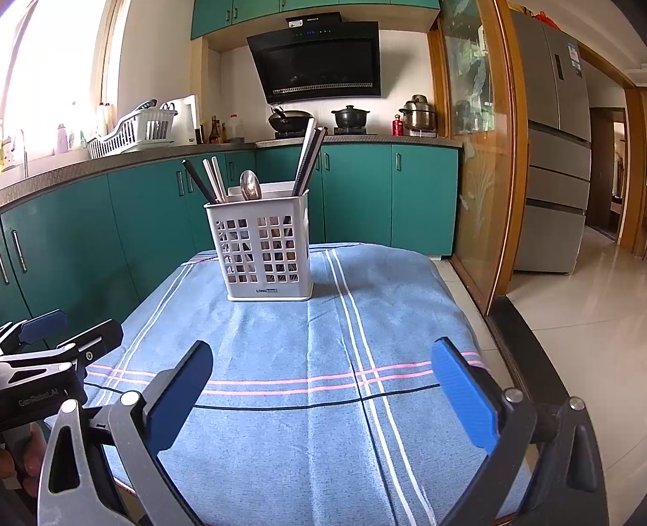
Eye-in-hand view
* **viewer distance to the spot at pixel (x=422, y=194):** 148.4 centimeters
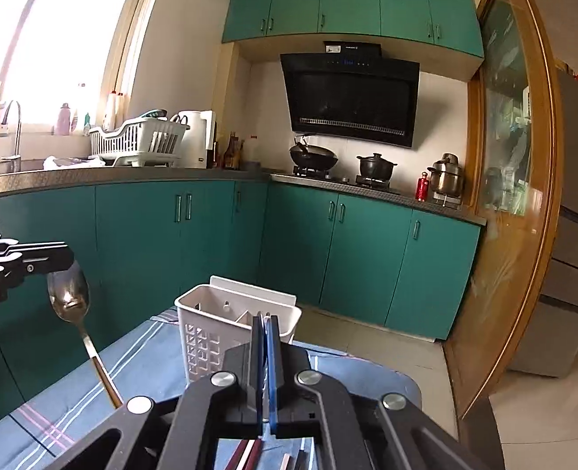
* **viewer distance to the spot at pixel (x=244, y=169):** 177.9 centimeters
